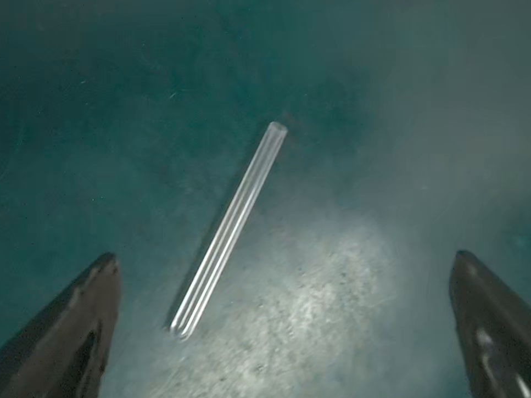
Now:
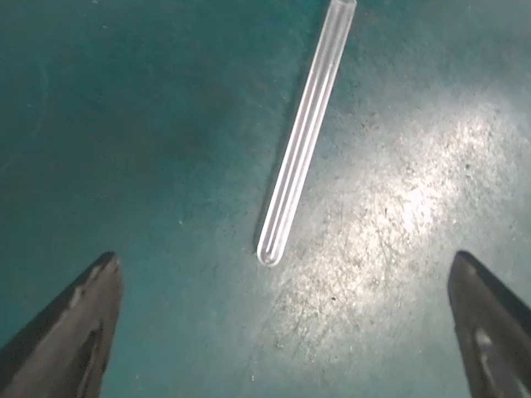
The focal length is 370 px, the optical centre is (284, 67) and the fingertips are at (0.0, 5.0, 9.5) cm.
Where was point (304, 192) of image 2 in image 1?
[221, 275]
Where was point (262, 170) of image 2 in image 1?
[186, 251]
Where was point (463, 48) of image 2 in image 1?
[352, 180]
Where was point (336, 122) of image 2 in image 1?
[253, 220]
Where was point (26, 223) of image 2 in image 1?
out of view
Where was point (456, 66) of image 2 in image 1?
[346, 193]
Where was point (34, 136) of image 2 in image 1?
out of view
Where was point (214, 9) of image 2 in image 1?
[177, 110]
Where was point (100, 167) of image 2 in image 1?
[47, 224]
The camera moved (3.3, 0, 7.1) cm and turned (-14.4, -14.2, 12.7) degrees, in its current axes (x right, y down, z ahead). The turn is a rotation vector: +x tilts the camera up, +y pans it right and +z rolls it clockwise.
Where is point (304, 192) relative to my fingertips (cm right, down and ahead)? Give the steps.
In image 1: (221, 275)
Lens distortion: small, but non-square pixels can throw off triangulation
Estimated depth: about 21.7 cm
Right of the camera: about 1.2 cm
Down from the camera: about 6.9 cm
Offset = (right, down, depth) - fingertips = (1.2, 6.9, 21.7) - (0.0, 5.0, 9.5) = (1.2, 1.9, 12.2) cm
Between the fingers? no
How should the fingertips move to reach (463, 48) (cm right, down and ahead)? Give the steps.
In image 1: (352, 180)
Lens distortion: small, but non-square pixels can throw off triangulation
Estimated depth: about 24.4 cm
Right of the camera = (x - centre x) * depth / focal length = (463 - 284) * 24.4 / 370 = 11.8 cm
Down from the camera = (y - centre y) * depth / focal length = (48 - 67) * 24.4 / 370 = -1.3 cm
Offset = (right, down, depth) - fingertips = (11.8, -1.3, 24.4) - (0.0, 5.0, 9.5) = (11.8, -6.3, 14.9) cm
Between the fingers? no
